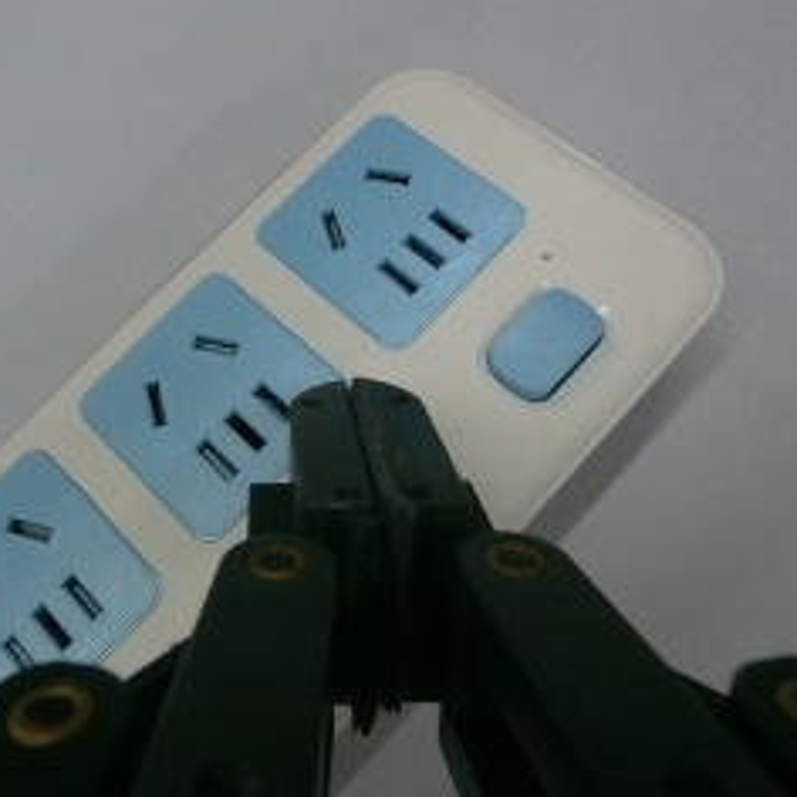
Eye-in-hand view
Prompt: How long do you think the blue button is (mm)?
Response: 19 mm

